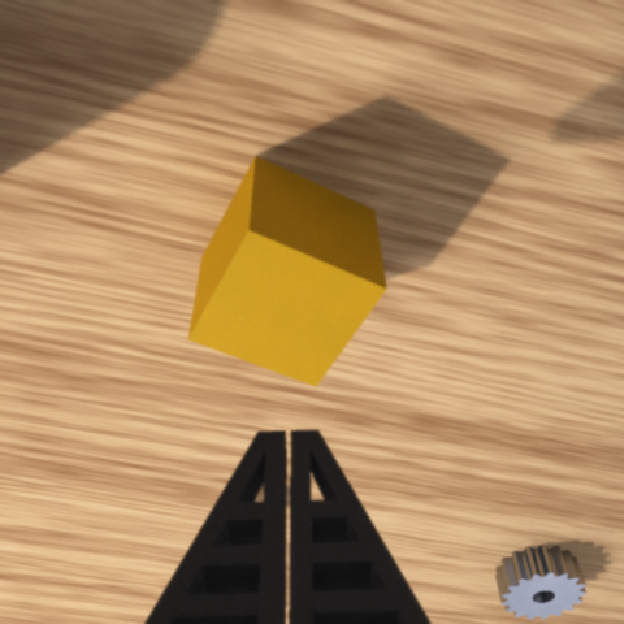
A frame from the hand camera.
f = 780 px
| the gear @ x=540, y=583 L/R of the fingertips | right |
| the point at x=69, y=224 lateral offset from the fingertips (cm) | 4.9 left |
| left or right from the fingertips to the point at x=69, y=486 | left |
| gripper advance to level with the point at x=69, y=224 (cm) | 6.1 |
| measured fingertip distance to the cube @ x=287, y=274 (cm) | 3.3 |
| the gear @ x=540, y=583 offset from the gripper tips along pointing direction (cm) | 4.7 |
